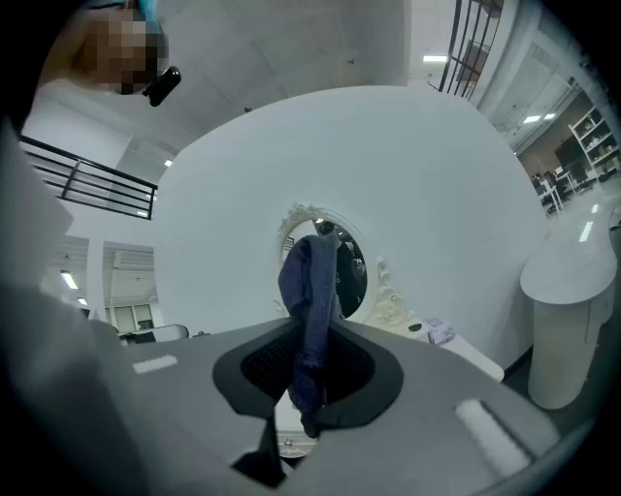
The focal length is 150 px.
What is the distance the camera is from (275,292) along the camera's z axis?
77.1 centimetres

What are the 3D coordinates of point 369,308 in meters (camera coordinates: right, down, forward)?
(0.255, 0.293, 0.622)

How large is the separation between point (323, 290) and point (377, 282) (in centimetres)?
60.9

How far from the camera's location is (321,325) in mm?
91

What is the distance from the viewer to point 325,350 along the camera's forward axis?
85mm

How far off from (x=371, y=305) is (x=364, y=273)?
0.151m

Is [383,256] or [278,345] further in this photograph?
[383,256]

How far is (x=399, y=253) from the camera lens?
624 millimetres

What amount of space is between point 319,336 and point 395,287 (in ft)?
2.130

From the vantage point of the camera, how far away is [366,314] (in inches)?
24.55

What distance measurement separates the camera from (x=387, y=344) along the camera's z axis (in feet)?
0.208

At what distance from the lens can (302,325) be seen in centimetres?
9.3

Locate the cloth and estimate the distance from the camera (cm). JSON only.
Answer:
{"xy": [310, 301], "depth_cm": 9.9}

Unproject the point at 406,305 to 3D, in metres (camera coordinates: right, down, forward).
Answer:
(0.416, 0.274, 0.573)

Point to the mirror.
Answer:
(350, 267)

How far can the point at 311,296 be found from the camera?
10.0 cm

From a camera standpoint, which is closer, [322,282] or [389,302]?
[322,282]

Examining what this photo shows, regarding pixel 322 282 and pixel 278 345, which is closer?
pixel 278 345

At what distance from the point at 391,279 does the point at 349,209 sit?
391mm
